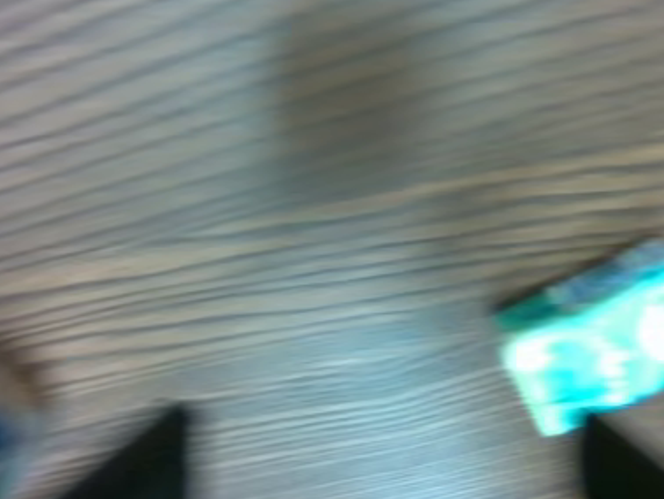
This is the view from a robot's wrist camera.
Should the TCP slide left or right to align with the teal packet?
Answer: I'd say right.
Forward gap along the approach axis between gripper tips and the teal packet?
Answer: Estimated 99 mm.
